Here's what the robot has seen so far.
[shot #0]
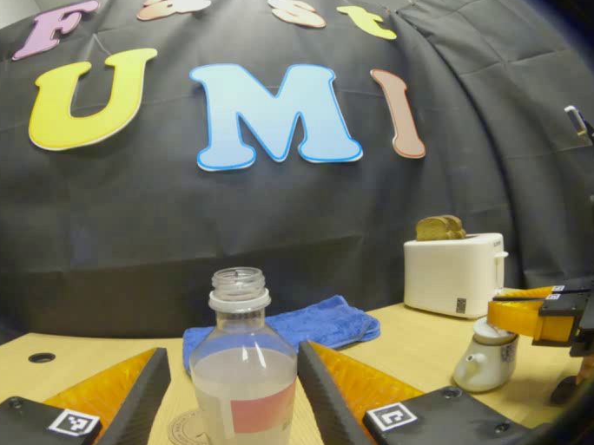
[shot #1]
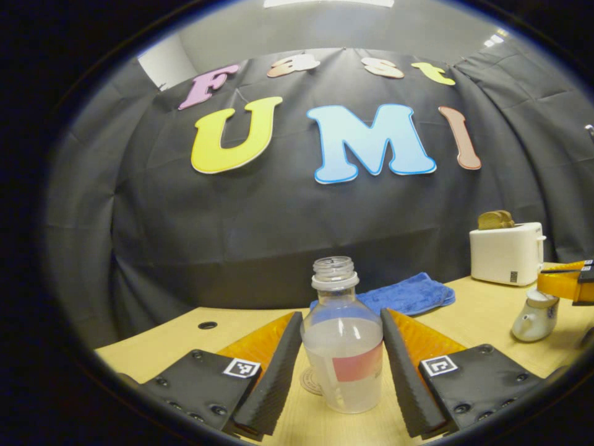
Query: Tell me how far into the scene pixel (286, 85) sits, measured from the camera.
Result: Roughly 0.575 meters.
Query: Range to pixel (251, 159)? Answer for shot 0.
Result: Roughly 0.521 meters.
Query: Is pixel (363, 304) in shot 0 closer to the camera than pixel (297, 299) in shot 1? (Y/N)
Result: N.
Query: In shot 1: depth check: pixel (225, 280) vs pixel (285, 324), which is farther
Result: Pixel (225, 280).
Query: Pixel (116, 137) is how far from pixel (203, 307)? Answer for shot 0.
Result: Roughly 0.425 meters.
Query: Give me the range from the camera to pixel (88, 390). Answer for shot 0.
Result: Roughly 0.065 meters.
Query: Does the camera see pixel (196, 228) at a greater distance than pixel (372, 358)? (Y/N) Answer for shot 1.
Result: Y.
